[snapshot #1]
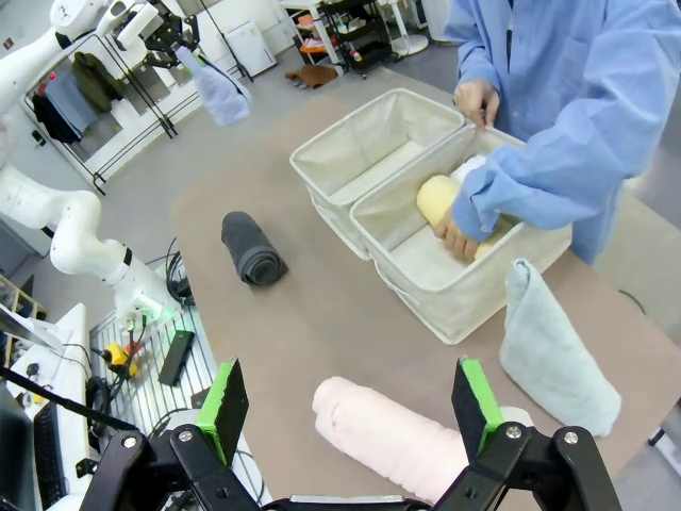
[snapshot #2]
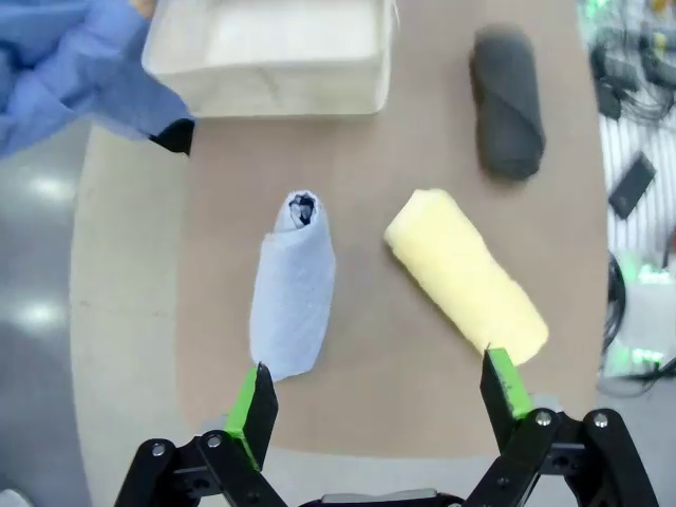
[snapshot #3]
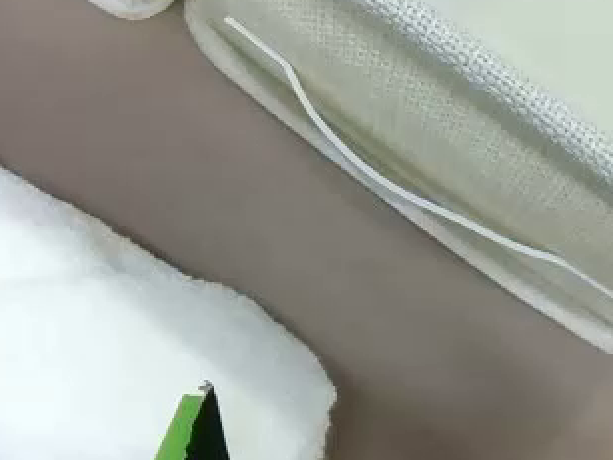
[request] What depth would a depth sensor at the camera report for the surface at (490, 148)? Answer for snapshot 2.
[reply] approx. 0.42 m
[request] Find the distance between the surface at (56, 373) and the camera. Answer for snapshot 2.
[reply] approx. 1.46 m
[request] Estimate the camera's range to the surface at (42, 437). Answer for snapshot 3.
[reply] approx. 0.17 m
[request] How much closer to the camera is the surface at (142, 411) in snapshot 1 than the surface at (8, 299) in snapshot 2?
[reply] 0.65 m
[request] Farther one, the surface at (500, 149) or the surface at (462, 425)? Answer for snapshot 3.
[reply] the surface at (462, 425)
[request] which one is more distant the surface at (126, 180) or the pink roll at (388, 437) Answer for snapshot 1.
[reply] the surface at (126, 180)
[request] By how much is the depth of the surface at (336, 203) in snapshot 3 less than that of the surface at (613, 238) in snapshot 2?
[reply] 0.32 m
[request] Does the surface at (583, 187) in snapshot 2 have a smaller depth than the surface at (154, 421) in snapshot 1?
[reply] yes
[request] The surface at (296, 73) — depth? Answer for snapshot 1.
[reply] approx. 3.36 m
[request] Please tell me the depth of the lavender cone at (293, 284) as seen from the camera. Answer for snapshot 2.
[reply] approx. 0.34 m
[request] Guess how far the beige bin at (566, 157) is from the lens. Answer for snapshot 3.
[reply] approx. 0.12 m
